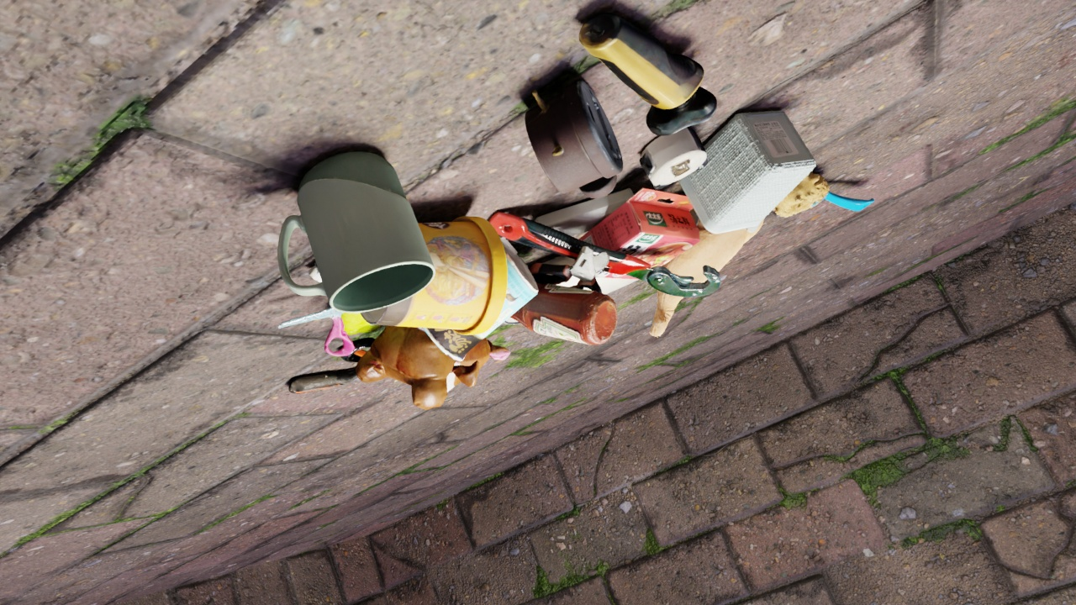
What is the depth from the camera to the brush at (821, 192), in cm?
114.4
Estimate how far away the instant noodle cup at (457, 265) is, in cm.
74.3
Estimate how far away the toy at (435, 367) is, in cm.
97.3
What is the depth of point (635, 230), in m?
0.874
